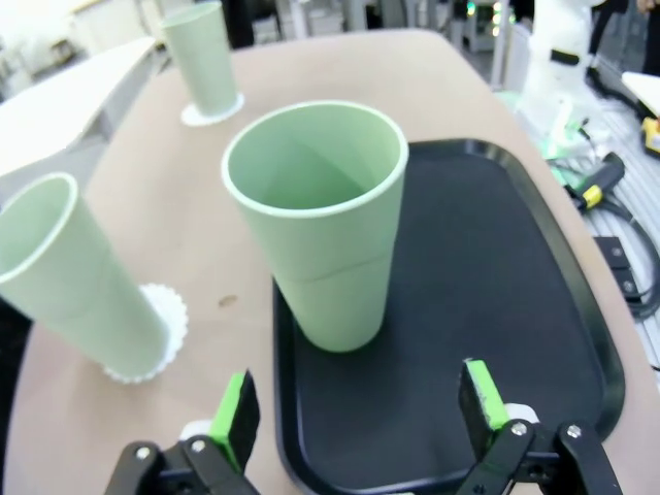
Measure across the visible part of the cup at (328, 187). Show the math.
Physical size ≈ 12.7 cm
Opposite edges: (286, 108), (386, 296)
Size in pixels = √((386 − 286)² + (296 − 108)²) = 213 px
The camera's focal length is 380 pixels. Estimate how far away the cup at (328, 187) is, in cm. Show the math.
Distance from the camera = focal length × physical size ÷ size in pixels = 380 × 12.7 ÷ 213 = 22.7 cm
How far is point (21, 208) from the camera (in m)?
0.192
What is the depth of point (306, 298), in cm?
20.5
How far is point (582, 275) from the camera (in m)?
0.272
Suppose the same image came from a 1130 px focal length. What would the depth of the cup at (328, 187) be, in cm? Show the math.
Distance from the camera = focal length × physical size ÷ size in pixels = 1130 × 12.7 ÷ 213 = 67.4 cm
